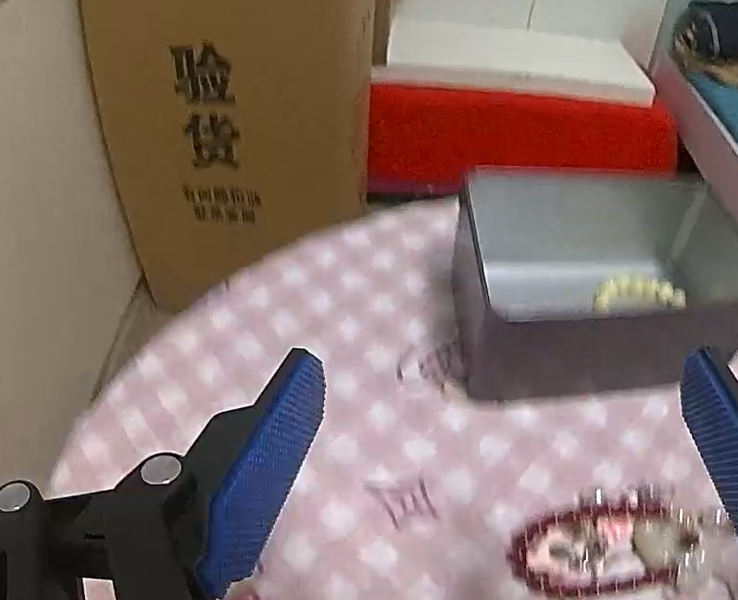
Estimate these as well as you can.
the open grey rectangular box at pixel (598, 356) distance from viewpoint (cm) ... 24
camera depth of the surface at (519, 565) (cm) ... 21
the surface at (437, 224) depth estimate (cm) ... 36
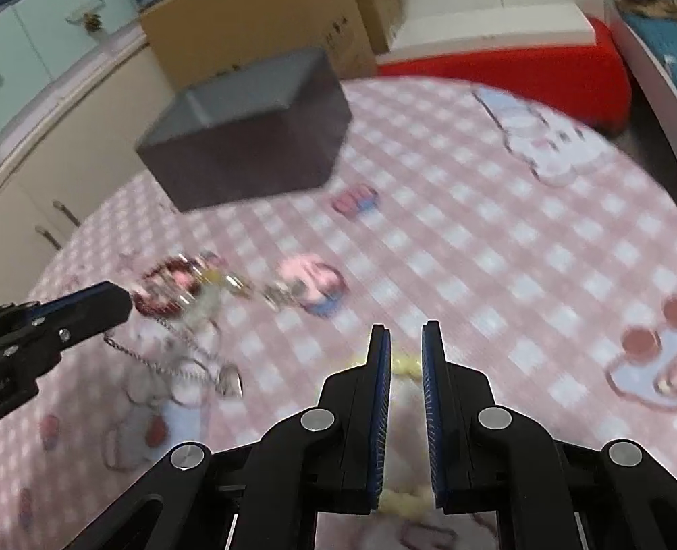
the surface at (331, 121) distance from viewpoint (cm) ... 28
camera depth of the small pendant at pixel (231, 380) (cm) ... 21
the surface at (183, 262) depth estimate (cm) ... 27
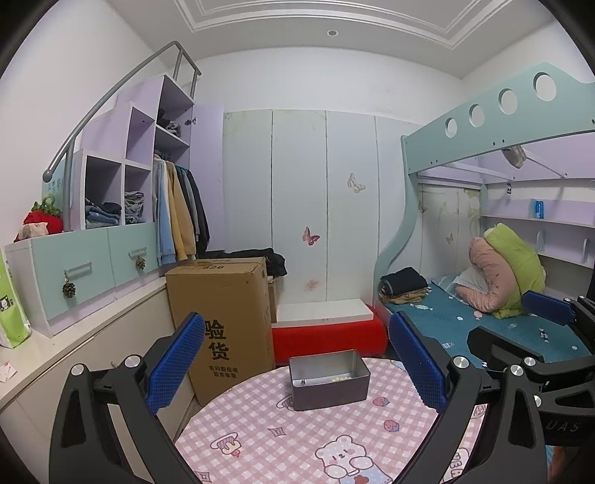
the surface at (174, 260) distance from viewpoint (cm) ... 106
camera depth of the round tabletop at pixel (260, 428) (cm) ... 31
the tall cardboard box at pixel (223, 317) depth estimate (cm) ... 96
